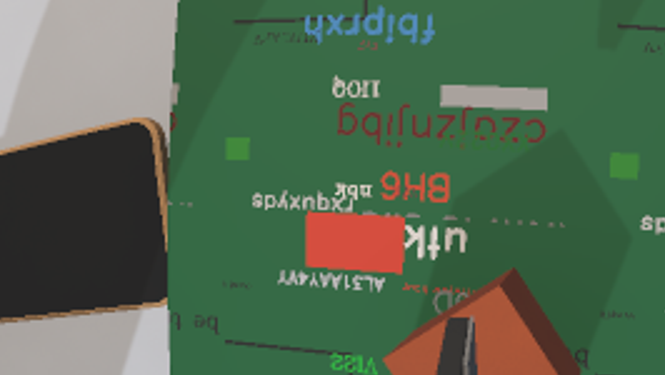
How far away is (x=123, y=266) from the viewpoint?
0.297 metres

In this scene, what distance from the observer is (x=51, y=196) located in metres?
0.309

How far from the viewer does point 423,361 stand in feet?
0.650

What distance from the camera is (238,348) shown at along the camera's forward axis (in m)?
0.258

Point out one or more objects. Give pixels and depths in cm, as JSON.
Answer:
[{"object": "box", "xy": [466, 178], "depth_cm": 23.1}, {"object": "phone", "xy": [46, 228], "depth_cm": 31.0}, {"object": "cube", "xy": [506, 363], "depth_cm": 19.1}]

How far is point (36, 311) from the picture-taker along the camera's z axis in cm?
31.4

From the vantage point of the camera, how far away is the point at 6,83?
0.326 metres
